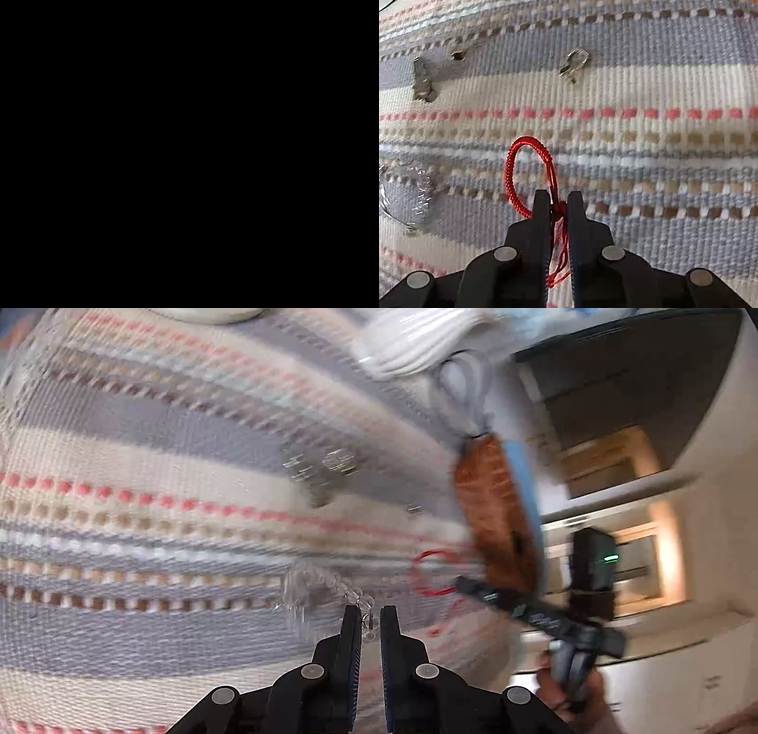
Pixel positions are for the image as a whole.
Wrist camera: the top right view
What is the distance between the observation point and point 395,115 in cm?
23.1

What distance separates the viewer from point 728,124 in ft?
0.481

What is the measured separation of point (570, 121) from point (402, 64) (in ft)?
0.623

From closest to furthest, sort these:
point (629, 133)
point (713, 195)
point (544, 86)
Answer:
1. point (713, 195)
2. point (629, 133)
3. point (544, 86)

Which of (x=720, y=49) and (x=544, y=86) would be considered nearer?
(x=720, y=49)

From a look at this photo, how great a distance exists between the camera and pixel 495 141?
19.2 cm

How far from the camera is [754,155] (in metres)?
0.139

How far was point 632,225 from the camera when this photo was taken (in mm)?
158

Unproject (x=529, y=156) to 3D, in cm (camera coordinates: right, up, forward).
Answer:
(-2.5, -0.1, 18.3)

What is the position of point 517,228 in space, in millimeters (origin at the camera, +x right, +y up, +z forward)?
(-17, -26, 95)

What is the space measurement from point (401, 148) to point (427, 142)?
34 millimetres

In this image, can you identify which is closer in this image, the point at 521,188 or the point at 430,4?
the point at 521,188

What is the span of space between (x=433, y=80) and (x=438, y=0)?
94 millimetres

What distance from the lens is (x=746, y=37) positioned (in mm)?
146

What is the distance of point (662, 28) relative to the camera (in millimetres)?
166

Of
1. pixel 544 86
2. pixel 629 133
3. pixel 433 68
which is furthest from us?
pixel 433 68

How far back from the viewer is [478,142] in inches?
7.75

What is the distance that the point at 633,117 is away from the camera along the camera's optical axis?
165 mm

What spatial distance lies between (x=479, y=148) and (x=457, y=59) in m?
0.083

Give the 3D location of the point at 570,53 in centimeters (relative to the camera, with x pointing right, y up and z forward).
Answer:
(0.2, 6.7, 18.3)

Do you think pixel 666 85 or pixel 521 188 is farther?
pixel 521 188

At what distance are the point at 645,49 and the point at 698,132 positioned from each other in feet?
0.204
